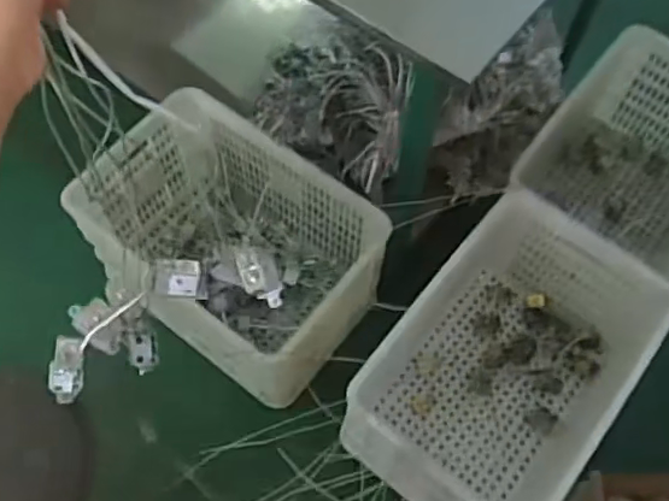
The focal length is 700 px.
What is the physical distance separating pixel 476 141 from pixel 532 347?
1.356 ft

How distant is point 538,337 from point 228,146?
0.724 m

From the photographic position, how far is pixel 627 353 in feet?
4.135

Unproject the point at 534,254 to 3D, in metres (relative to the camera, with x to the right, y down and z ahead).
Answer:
(0.384, 0.008, 1.355)

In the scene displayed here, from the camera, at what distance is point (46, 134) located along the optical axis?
117.6 centimetres

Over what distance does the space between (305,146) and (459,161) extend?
1.070ft

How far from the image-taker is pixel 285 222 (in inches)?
57.31

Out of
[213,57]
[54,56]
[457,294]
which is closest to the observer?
[54,56]

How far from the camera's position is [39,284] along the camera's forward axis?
4.187 ft

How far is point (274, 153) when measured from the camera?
1280mm

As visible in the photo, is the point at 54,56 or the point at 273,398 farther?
the point at 273,398

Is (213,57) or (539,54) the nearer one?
(539,54)

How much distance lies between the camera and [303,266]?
142.5 centimetres

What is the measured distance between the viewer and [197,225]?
1.473 metres

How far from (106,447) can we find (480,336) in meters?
0.753

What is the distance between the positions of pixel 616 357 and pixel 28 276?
107.9 cm

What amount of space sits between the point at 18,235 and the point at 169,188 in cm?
33.0

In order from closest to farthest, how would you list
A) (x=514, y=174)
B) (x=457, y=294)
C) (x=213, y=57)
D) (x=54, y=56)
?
(x=54, y=56), (x=514, y=174), (x=457, y=294), (x=213, y=57)

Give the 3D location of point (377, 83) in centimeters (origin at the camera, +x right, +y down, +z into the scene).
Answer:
(7.7, -29.7, 125.0)

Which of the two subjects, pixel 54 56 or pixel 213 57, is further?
pixel 213 57

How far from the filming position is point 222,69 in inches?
73.66

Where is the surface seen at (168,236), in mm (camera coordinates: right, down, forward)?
(-356, -30, 1495)

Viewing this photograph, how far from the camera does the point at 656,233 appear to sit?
1.473 m
